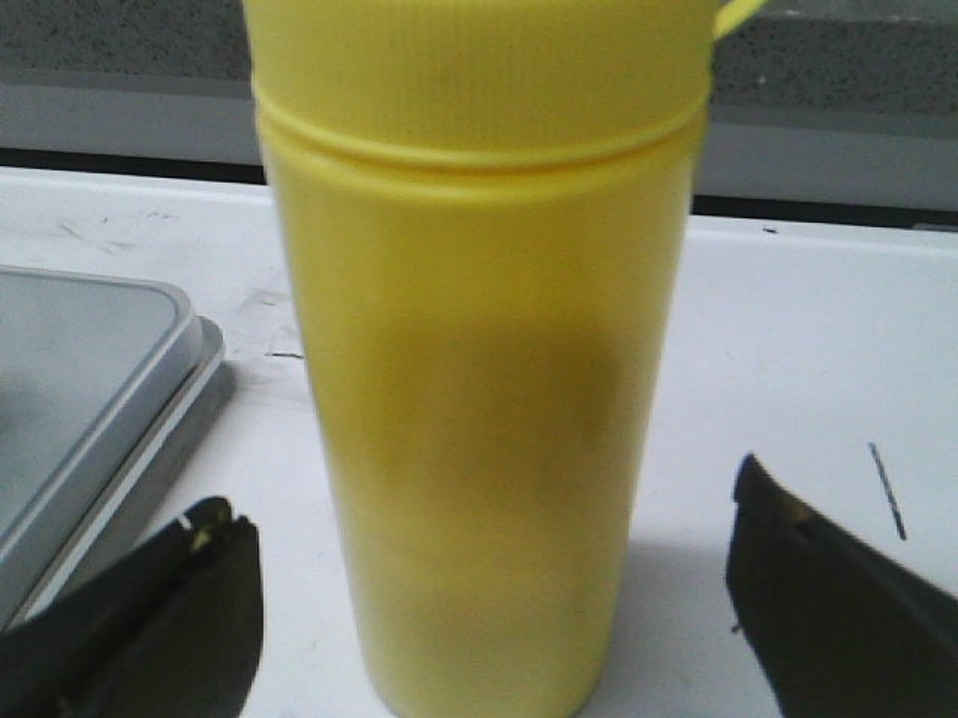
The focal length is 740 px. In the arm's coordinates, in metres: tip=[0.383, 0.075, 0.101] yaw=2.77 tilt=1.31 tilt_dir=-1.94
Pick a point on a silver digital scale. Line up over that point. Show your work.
Silver digital scale: at (108, 359)
Where the gripper would land: (493, 543)
Offset right in the picture: about -0.114 m
Offset up in the picture: about 0.104 m
Picture right, in the arm's axes = (cos(yaw), sin(yaw)) = (cos(2.77), sin(2.77)) = (-0.932, 0.363)
Picture up, in the arm's axes = (-sin(yaw), cos(yaw)) = (-0.363, -0.932)
Move = offset right * picture right + offset up * picture up = -0.114 * (-0.932, 0.363) + 0.104 * (-0.363, -0.932) = (0.068, -0.138) m
Target = tip + move = (0.383, 0.075) + (0.068, -0.138) = (0.451, -0.063) m
Distance to move = sqrt(0.068^2 + (-0.138)^2) = 0.154 m
Lined up to begin with (within 0.02 m)? 0.154 >= 0.02, so no
